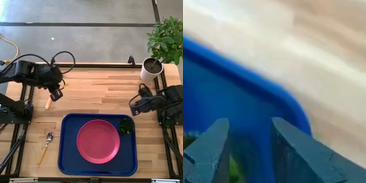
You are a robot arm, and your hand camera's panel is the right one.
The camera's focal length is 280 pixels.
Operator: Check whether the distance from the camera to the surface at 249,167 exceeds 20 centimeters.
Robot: Yes.
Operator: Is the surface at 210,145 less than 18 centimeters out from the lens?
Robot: Yes.
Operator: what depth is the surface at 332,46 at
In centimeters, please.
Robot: It's 30.3 centimeters away.
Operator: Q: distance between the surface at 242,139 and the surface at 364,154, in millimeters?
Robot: Roughly 126 millimeters in a straight line.
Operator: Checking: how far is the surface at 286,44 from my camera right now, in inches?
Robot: It's 12.2 inches away.
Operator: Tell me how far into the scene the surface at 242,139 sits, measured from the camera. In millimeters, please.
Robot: I'd estimate 318 millimeters.
